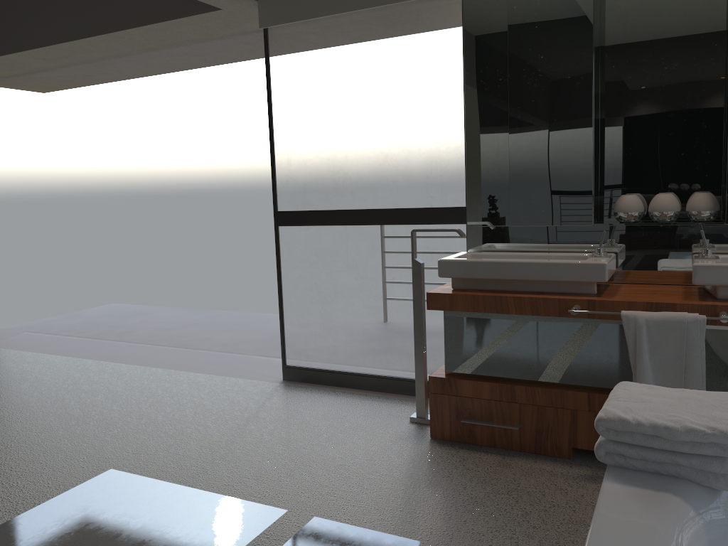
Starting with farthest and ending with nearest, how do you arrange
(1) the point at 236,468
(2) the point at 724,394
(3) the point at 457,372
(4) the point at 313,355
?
(4) the point at 313,355, (3) the point at 457,372, (1) the point at 236,468, (2) the point at 724,394

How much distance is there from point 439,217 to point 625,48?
4.00 feet

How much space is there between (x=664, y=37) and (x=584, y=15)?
41 cm

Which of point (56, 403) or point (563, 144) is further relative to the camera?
point (56, 403)

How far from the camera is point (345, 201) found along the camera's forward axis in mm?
6432

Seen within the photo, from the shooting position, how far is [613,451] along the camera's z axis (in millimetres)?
1512

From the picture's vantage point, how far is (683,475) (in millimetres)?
1435

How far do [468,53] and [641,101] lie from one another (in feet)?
2.84

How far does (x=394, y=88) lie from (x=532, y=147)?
3406mm

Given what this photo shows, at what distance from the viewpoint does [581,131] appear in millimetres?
2956

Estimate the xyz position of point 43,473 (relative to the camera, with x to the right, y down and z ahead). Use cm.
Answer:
(-142, 92, 280)

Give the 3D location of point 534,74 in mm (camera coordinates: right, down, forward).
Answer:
(816, -922, 3023)

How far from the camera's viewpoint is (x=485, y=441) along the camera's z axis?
2.89m

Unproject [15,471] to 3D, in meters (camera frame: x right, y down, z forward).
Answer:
(-1.56, 0.92, 2.82)

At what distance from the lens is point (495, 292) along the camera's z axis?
2.85 m

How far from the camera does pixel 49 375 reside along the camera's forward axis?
4387 mm

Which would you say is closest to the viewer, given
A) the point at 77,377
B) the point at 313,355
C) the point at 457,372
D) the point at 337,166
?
the point at 457,372

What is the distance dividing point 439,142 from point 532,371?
141 inches

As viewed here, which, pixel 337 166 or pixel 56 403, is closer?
pixel 56 403

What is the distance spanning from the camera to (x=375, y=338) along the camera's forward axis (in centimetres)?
953

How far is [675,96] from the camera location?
117 inches

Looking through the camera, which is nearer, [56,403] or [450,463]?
[450,463]

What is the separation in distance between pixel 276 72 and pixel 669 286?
503cm
